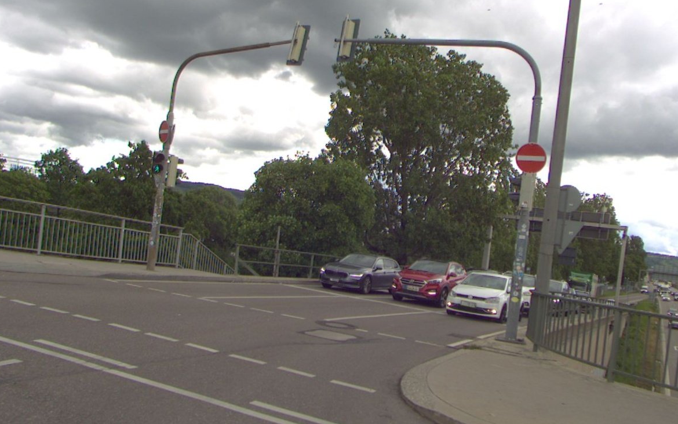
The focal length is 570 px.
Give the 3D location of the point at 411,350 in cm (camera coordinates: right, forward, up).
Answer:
(119, 928, -218)

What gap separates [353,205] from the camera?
3164 centimetres

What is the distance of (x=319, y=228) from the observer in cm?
3180

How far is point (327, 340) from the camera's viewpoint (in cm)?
908

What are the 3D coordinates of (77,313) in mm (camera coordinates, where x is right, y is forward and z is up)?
(-3922, 8542, -1467)

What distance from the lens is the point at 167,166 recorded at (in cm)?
1617

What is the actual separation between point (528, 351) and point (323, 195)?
75.8 feet

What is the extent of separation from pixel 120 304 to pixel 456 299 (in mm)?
9664

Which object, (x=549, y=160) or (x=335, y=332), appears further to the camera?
(x=549, y=160)

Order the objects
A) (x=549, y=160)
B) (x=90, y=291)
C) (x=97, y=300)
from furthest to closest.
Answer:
1. (x=549, y=160)
2. (x=90, y=291)
3. (x=97, y=300)

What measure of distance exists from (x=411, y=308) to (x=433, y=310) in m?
1.00

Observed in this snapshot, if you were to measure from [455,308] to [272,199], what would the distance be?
18.7 m

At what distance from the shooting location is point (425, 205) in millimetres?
47674

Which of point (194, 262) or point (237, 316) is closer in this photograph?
point (237, 316)

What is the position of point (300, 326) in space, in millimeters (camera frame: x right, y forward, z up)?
(-690, 10287, -1991)

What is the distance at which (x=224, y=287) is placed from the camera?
52.0ft

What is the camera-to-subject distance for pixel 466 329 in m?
13.3

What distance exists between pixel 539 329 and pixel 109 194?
69.0ft

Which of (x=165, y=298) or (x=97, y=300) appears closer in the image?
(x=97, y=300)

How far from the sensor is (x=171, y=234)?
2249cm

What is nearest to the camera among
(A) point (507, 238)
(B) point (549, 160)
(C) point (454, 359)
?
(C) point (454, 359)

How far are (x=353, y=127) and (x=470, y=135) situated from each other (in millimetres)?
8803

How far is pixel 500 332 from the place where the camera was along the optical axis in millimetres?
13852
